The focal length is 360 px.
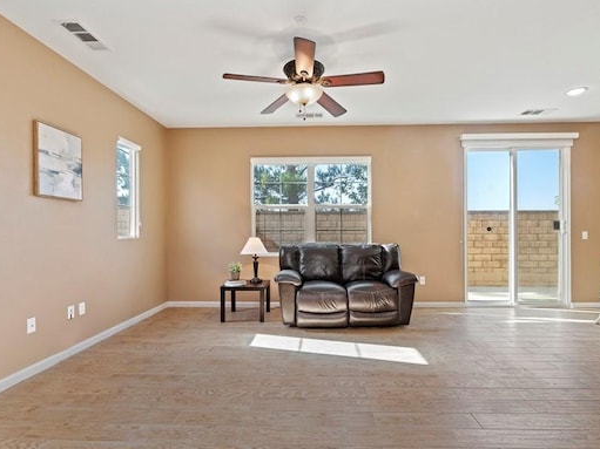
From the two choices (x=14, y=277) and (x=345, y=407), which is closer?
(x=345, y=407)

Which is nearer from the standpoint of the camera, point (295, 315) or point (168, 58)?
point (168, 58)

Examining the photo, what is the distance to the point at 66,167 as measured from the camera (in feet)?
11.1

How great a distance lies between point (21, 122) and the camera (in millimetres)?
2903

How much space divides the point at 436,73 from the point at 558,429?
10.3ft

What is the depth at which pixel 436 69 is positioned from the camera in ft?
11.7

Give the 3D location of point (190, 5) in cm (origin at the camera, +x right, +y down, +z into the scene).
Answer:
(-76, -152, 257)

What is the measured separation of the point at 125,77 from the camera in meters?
3.83

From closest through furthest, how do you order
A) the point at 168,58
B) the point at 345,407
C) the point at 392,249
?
1. the point at 345,407
2. the point at 168,58
3. the point at 392,249

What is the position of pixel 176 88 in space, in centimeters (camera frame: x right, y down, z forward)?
(-136, -150, 408)

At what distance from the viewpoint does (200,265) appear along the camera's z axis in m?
5.65

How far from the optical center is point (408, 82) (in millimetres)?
3878

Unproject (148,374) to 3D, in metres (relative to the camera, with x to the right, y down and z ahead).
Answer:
(-1.23, 1.23, 2.98)

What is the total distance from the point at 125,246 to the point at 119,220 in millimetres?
321

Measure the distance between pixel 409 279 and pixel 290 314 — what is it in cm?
147

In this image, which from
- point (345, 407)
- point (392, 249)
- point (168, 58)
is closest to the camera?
point (345, 407)

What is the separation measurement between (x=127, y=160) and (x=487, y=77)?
434cm

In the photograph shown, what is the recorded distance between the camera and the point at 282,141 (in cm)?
560

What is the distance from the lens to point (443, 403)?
95.1 inches

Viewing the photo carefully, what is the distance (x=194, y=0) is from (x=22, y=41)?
4.98 feet

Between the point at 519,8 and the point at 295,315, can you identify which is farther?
the point at 295,315

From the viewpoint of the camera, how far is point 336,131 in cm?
556

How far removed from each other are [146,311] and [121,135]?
90.7 inches
